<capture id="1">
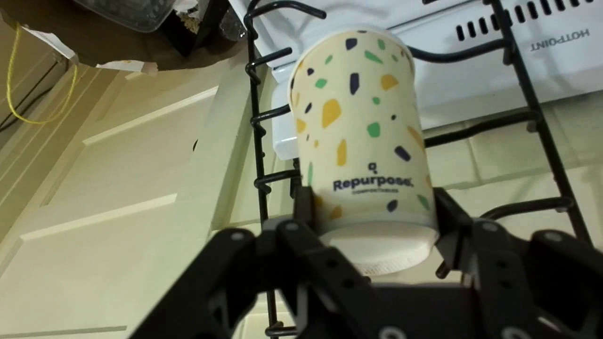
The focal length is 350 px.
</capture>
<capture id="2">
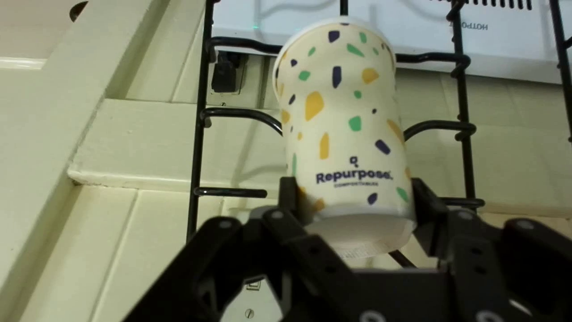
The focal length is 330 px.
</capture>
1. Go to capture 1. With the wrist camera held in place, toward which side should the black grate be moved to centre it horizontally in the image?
left
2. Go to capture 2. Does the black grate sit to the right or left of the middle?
left
